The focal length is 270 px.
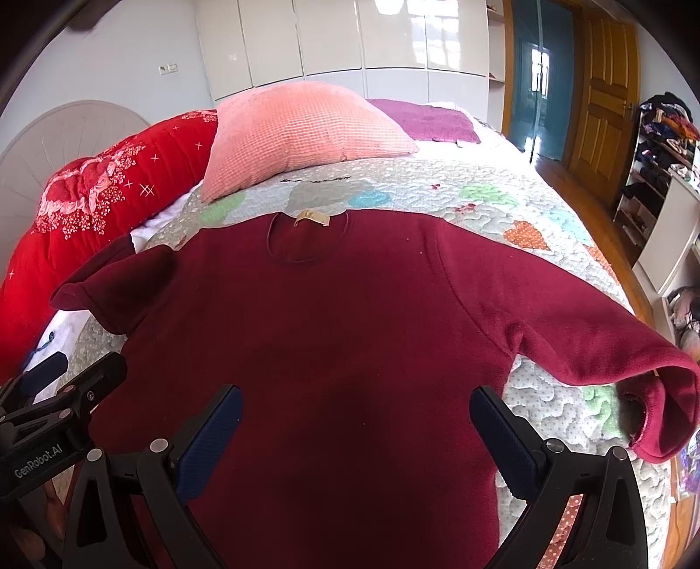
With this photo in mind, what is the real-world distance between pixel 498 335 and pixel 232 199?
447 millimetres

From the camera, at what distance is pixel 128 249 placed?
0.316 metres

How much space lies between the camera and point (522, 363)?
17.8 cm

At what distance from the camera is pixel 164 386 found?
0.185 metres

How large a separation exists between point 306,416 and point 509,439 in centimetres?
12.6

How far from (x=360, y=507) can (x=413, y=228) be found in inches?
10.43

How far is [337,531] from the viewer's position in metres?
0.115

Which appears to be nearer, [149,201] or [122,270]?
[122,270]

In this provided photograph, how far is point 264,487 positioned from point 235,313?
15.5 cm

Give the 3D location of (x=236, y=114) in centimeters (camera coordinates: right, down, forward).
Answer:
(-23.4, -40.0, 40.6)

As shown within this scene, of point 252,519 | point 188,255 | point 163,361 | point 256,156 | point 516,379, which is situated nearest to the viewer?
point 252,519

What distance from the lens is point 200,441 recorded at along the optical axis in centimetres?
7.0

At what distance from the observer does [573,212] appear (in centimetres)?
32.2

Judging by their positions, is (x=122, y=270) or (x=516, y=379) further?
(x=122, y=270)

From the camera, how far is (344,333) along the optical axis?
0.679ft

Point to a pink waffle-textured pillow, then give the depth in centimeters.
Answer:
[302,131], 39.5 centimeters

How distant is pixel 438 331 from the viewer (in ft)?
0.642

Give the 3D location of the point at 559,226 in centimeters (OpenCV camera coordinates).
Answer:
(29.1, -11.9, 28.2)
